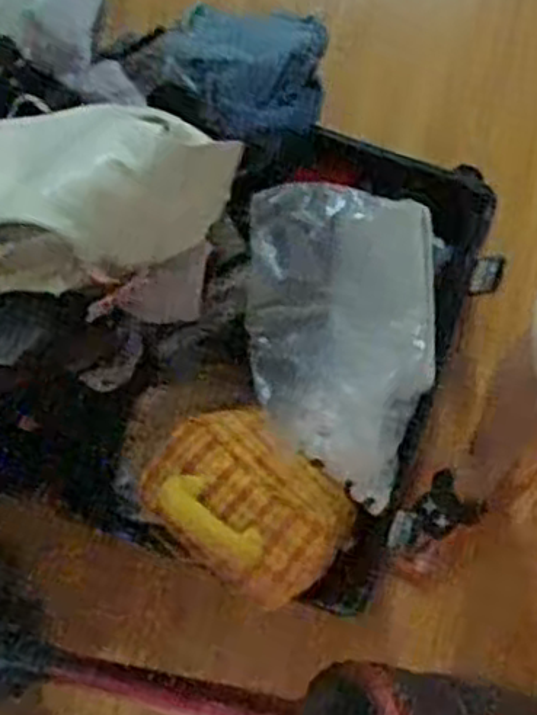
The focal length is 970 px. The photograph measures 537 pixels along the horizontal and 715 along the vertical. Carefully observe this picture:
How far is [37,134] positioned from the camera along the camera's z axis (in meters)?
0.99

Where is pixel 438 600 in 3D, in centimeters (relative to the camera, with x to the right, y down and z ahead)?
(22.4, 32.0, 126.7)

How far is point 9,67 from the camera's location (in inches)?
43.95

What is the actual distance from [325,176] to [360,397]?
27.5 centimetres

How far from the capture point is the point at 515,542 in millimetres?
1252

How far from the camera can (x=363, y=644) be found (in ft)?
4.08

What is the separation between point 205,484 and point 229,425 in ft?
0.23

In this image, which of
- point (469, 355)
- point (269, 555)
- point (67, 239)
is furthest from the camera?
point (469, 355)

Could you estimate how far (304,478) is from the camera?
1.11 metres

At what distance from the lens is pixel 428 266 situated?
1150 mm

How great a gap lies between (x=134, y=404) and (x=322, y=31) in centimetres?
52.0

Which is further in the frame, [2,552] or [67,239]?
[2,552]

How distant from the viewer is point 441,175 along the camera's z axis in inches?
46.94

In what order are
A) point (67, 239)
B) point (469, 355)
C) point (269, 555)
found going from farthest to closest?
point (469, 355) > point (269, 555) > point (67, 239)

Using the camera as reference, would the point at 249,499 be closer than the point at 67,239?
No

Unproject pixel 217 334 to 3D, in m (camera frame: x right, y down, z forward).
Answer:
(-0.058, -0.026, 1.137)

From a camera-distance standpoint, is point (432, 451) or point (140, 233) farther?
point (432, 451)

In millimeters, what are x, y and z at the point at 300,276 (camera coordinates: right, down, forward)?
(37, -92, 1097)

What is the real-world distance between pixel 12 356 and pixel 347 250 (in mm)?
403

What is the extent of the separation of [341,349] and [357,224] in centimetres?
14.6

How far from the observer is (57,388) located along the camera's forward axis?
3.792ft

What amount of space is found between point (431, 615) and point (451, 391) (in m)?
0.30

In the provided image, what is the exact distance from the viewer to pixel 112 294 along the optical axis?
1.07 meters
